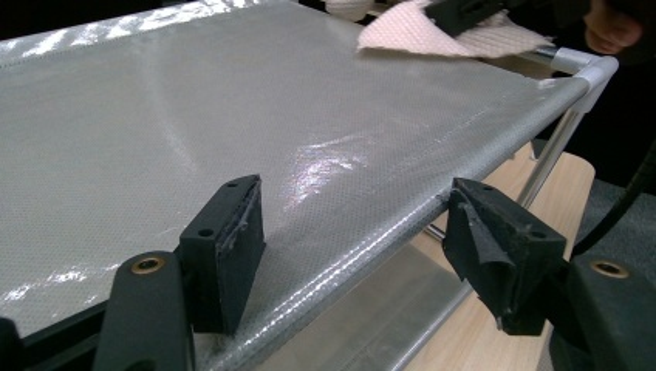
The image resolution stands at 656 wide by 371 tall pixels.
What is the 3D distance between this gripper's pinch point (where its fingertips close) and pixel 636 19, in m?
0.212

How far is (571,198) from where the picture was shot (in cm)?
37.4

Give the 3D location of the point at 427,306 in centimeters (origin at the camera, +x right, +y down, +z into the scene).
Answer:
(8.3, 10.1, 27.9)

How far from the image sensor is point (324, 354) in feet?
0.822

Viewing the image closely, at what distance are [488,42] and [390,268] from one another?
0.644ft

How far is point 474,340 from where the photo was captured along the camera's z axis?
258 millimetres

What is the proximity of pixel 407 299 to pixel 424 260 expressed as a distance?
0.045 metres

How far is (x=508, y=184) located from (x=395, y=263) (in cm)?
18.7

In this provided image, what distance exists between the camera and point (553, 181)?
1.295 ft

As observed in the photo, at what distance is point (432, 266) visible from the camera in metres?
0.308

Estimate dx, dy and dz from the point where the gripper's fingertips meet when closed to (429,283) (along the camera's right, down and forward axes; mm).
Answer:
(79, 84, 183)

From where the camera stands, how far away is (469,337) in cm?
26.0

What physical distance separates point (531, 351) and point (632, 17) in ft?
0.760

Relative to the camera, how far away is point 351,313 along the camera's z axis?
0.901 feet

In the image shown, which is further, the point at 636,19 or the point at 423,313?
the point at 423,313

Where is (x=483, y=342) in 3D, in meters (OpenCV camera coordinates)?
(0.120, 0.121, 0.257)

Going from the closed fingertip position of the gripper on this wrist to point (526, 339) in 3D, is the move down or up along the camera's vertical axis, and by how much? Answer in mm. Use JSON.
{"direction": "down", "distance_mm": 118}

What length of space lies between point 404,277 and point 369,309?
4.6cm

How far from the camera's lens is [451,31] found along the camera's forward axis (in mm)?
218

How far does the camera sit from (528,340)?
0.258 metres

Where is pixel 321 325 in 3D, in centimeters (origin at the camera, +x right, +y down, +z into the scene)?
(-0.6, 11.1, 26.7)
